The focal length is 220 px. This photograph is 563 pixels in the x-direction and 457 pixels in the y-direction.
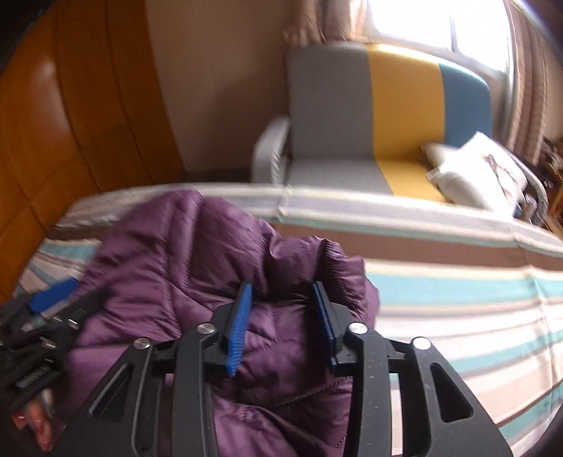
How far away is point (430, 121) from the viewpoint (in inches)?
27.29

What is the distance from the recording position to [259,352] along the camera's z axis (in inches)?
4.28

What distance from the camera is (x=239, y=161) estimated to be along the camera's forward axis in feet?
4.61

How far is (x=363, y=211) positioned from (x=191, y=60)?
4.645ft

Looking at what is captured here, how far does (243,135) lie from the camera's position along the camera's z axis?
1.25 metres

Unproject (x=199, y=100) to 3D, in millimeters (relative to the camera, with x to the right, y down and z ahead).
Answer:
(-529, -876, 1133)

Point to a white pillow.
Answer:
(475, 172)

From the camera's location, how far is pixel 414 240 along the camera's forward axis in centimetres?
23.5

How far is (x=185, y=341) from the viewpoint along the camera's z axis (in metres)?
0.07

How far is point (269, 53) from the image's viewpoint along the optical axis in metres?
0.86

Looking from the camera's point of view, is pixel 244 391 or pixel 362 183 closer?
pixel 244 391

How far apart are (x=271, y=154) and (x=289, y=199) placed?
0.33m

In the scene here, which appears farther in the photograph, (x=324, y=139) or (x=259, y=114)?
(x=259, y=114)

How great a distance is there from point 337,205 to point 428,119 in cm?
85.3

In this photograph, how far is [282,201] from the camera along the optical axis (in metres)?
0.29

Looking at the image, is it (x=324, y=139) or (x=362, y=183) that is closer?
(x=362, y=183)

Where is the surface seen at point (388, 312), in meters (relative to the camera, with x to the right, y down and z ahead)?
(0.100, 0.072, 0.176)

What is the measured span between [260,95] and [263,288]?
1240mm
